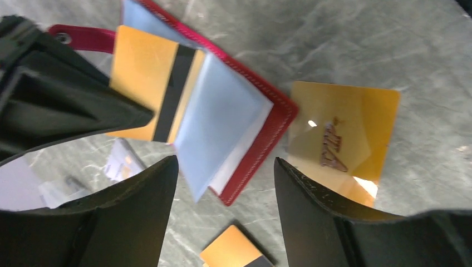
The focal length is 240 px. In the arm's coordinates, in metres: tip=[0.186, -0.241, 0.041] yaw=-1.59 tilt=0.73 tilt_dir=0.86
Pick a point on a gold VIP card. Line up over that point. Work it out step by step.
Gold VIP card: at (341, 127)
Where the gripper would land: (243, 150)
Error right in the image: about 0.055 m
Error up in the image: about 0.027 m
Image right, in the arm's axes = (cos(yaw), sin(yaw)) = (cos(-1.59), sin(-1.59)) = (-0.019, -1.000)
Image up, in the arm's axes = (-sin(yaw), cos(yaw)) = (1.000, -0.019)
Move = error right * image right + error up * image up = 0.055 * (-0.019, -1.000) + 0.027 * (1.000, -0.019) = (0.026, -0.056) m
Goal = tip + move = (0.186, -0.241) + (0.026, -0.056) = (0.212, -0.297) m
Length of the move = sqrt(0.026^2 + (-0.056)^2) = 0.062 m
Lined up to begin with (within 0.02 m)? 0.062 >= 0.02, so no
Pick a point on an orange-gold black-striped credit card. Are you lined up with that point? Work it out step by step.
Orange-gold black-striped credit card: at (231, 251)
Where the gripper would land: (243, 150)
Error right in the image: about -0.014 m
Error up in the image: about -0.117 m
Image right, in the arm's axes = (cos(yaw), sin(yaw)) = (cos(-1.59), sin(-1.59)) = (-0.019, -1.000)
Image up, in the arm's axes = (-sin(yaw), cos(yaw)) = (1.000, -0.019)
Move = error right * image right + error up * image up = -0.014 * (-0.019, -1.000) + (-0.117) * (1.000, -0.019) = (-0.117, 0.016) m
Goal = tip + move = (0.186, -0.241) + (-0.117, 0.016) = (0.069, -0.225) m
Length of the move = sqrt((-0.117)^2 + 0.016^2) = 0.118 m
Lined up (within 0.02 m)? 0.118 >= 0.02, so no
